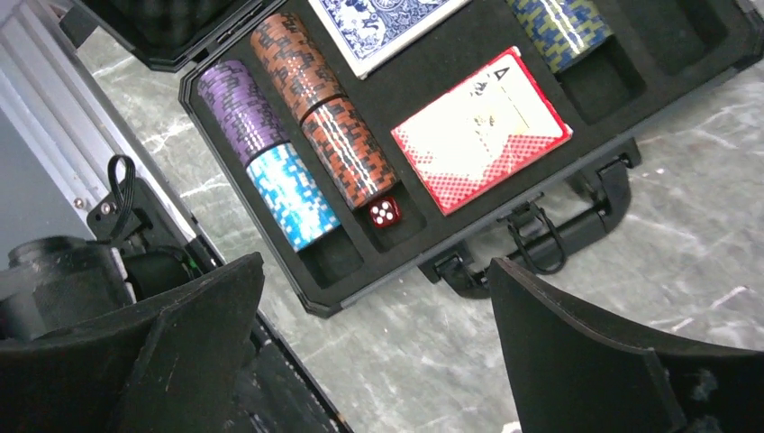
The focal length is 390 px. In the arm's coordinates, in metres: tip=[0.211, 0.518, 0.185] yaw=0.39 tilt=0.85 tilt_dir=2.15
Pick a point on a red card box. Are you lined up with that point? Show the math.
Red card box: pixel (489, 126)
Where the gripper would land if lowered straight down: (418, 235)
Error right in the image: about 0.046 m
Error up in the image: about 0.069 m
Image right, in the arm's axes = (cos(yaw), sin(yaw)) = (cos(0.39), sin(0.39)) = (0.925, 0.380)
Image up, in the arm's axes = (-sin(yaw), cos(yaw)) = (-0.380, 0.925)
Move = error right * image right + error up * image up = 0.046 * (0.925, 0.380) + 0.069 * (-0.380, 0.925) = (0.016, 0.081) m
Target = tip + move = (0.211, 0.518) + (0.016, 0.081) = (0.227, 0.599) m
Length of the move = sqrt(0.016^2 + 0.081^2) = 0.083 m
Lined up (within 0.02 m)? 0.083 >= 0.02, so no
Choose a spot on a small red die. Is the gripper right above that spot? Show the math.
Small red die: pixel (383, 209)
Where the gripper would land if lowered straight down: (418, 235)
Error right in the image: about -0.025 m
Error up in the image: about 0.017 m
Image right, in the arm's axes = (cos(yaw), sin(yaw)) = (cos(0.39), sin(0.39)) = (0.925, 0.380)
Image up, in the arm's axes = (-sin(yaw), cos(yaw)) = (-0.380, 0.925)
Move = error right * image right + error up * image up = -0.025 * (0.925, 0.380) + 0.017 * (-0.380, 0.925) = (-0.030, 0.006) m
Target = tip + move = (0.211, 0.518) + (-0.030, 0.006) = (0.181, 0.524) m
Length of the move = sqrt((-0.030)^2 + 0.006^2) = 0.031 m
Lined up (within 0.02 m)? 0.031 >= 0.02, so no
